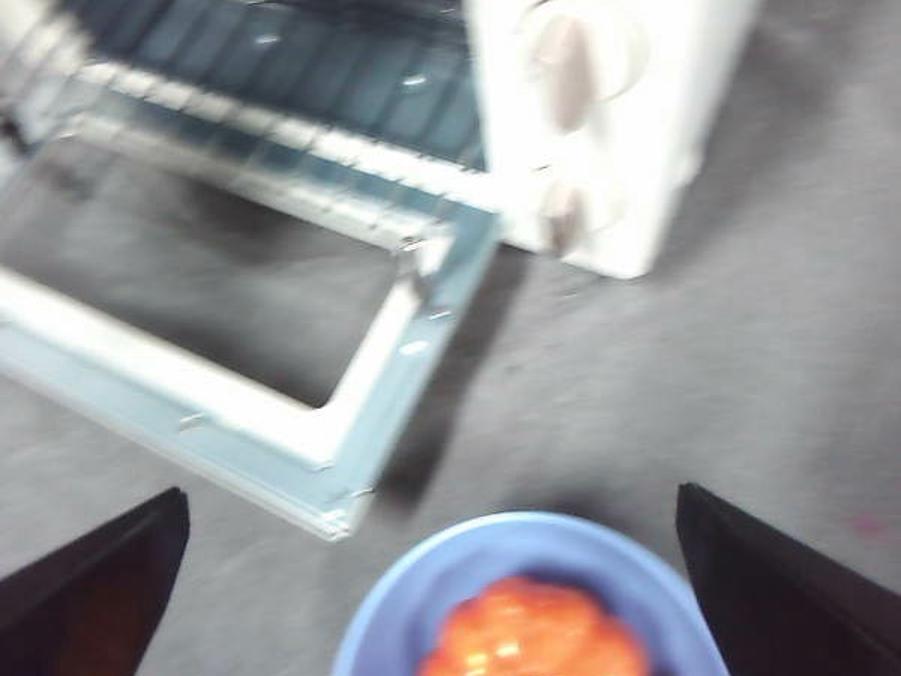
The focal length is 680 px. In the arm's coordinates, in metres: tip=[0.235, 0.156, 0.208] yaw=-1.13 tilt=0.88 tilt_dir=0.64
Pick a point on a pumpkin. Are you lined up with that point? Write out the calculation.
Pumpkin: at (532, 657)
Where the gripper would land if lowered straight down: (515, 600)
Offset right in the image ≈ 0.005 m
Offset up in the image ≈ -0.018 m
Image right, in the arm's axes = (cos(yaw), sin(yaw)) = (cos(-1.13), sin(-1.13)) = (0.427, -0.904)
Image up, in the arm's axes = (-sin(yaw), cos(yaw)) = (0.904, 0.427)
Move = offset right × image right + offset up × image up = 0.005 × (0.427, -0.904) + (-0.018) × (0.904, 0.427) = (-0.014, -0.012) m
Target = tip + move = (0.235, 0.156) + (-0.014, -0.012) = (0.221, 0.144) m
Distance to move = √((-0.014)² + (-0.012)²) = 0.018 m
Lined up (within 0.02 m)? 0.018 < 0.02, so yes
